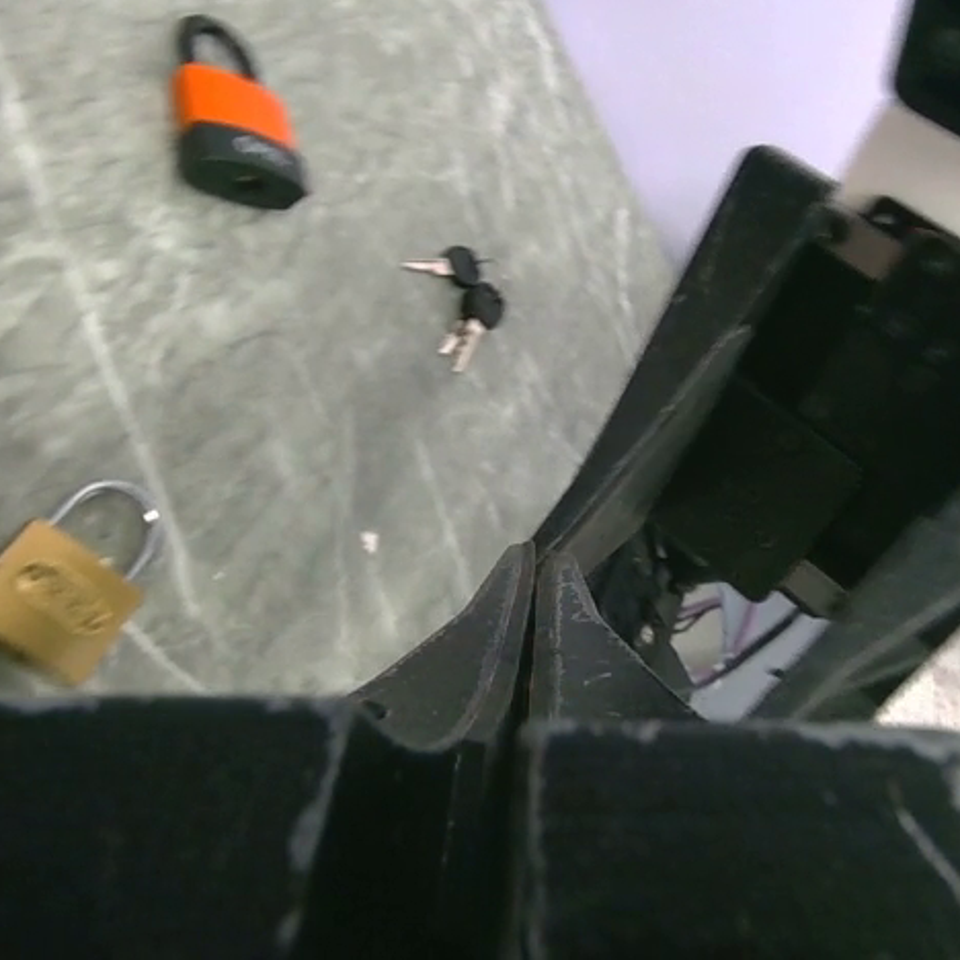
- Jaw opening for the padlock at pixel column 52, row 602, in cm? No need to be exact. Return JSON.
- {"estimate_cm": 4}
